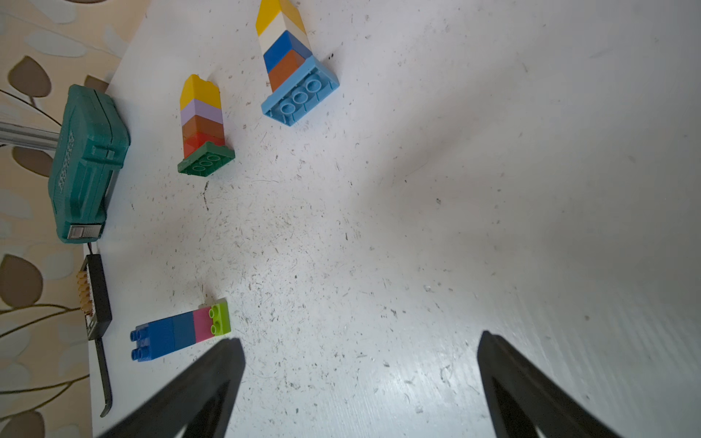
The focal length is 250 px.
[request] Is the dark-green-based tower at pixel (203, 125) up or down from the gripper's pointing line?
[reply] up
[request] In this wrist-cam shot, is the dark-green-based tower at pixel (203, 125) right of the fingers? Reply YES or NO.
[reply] NO
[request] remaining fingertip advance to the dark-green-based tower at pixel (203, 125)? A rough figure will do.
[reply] 23 cm
